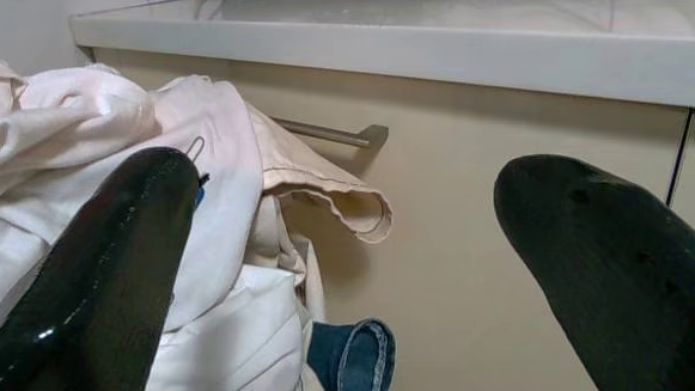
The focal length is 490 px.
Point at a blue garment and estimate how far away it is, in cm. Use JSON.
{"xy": [351, 358], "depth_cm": 22.5}
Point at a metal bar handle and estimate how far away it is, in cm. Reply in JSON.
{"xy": [372, 138], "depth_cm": 35.6}
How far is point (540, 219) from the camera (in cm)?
8.8
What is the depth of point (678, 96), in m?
0.23
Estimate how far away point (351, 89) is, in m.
0.37
